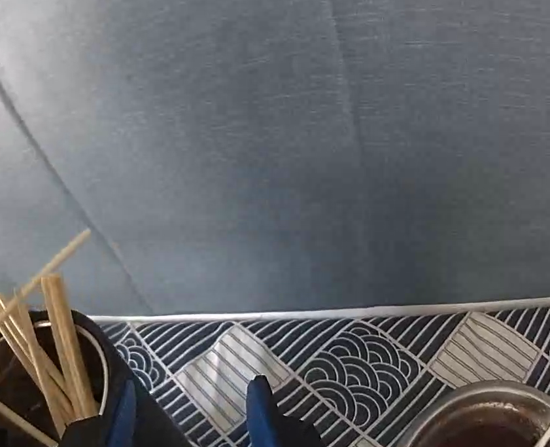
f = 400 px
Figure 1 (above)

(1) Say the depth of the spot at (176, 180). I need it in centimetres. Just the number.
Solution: 26.0
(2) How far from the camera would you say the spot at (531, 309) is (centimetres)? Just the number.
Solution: 30.3
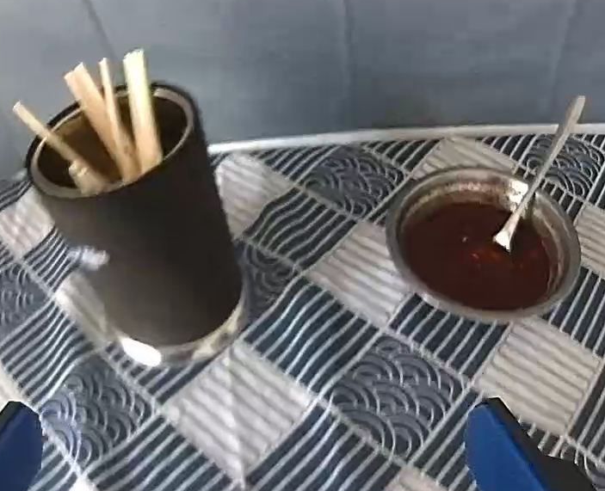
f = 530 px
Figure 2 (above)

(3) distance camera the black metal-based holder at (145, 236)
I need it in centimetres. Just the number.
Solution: 28.2
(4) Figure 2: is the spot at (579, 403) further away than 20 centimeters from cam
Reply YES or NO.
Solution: YES
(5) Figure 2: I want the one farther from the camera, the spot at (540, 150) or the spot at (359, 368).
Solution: spot at (540, 150)
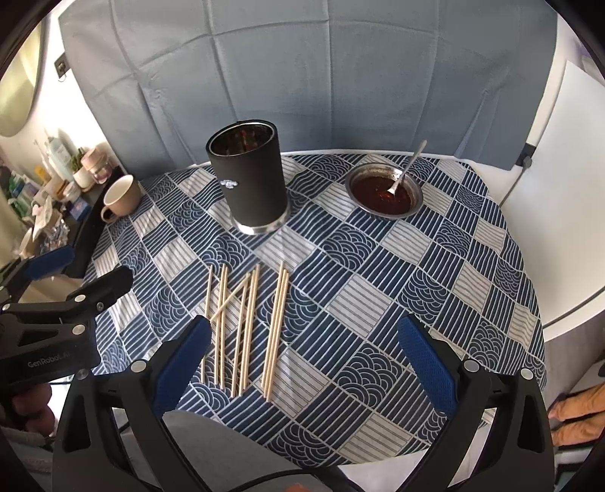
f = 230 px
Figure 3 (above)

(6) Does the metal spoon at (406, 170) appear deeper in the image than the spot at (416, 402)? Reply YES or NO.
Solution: YES
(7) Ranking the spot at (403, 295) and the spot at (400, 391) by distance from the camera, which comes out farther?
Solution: spot at (403, 295)
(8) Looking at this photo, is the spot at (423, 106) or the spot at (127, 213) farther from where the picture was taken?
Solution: spot at (127, 213)
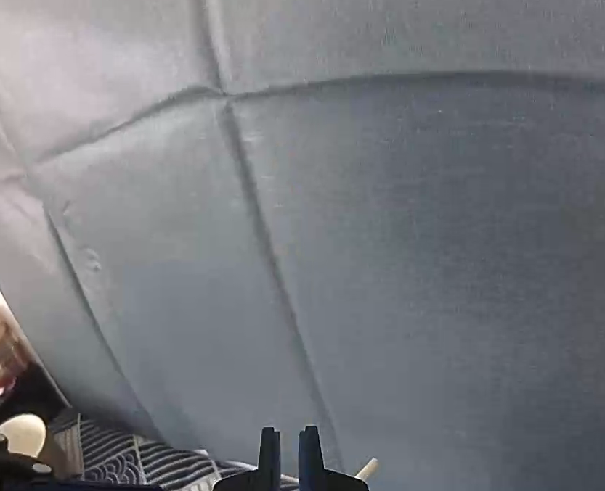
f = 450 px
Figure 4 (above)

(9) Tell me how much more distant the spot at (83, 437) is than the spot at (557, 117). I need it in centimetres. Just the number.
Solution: 30.0
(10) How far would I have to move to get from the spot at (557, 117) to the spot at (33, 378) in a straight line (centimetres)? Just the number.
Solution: 57.9
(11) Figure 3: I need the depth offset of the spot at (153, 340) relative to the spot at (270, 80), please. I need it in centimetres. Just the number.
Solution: -5.0
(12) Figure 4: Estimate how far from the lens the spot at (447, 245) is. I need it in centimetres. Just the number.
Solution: 19.0
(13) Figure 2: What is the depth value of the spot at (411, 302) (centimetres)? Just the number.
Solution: 38.7
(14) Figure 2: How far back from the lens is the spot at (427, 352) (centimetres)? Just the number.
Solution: 35.9
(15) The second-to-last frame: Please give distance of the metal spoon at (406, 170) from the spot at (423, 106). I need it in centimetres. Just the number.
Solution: 16.6
